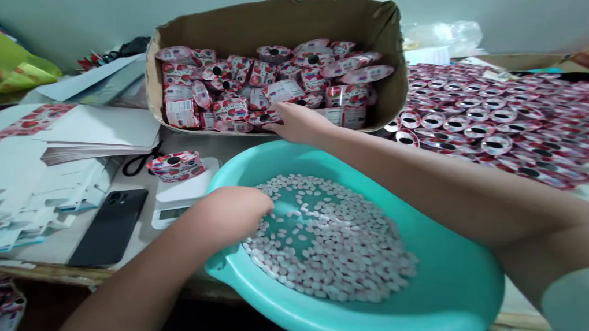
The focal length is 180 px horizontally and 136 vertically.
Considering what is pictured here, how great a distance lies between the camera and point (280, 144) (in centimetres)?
32.5

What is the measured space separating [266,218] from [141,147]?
32.2 centimetres

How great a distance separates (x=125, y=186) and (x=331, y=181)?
443 mm

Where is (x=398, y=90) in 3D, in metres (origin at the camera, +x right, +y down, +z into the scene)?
(0.186, -0.189, 0.405)

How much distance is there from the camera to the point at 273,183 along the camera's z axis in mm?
374

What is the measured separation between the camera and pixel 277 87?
411 millimetres

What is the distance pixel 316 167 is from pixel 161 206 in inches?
12.20

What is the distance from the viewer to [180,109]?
0.360 m

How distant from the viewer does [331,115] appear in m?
0.433

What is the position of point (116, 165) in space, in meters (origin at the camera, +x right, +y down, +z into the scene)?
(-0.422, 0.000, 0.340)

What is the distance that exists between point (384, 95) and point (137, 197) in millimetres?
591

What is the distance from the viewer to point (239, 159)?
283 mm

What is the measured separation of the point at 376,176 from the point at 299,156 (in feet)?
0.433

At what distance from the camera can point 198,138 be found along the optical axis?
0.455 m

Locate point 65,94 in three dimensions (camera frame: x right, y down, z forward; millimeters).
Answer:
(-634, -266, 347)

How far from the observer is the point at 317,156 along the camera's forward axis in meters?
0.368

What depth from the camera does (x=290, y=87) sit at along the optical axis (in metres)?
0.419
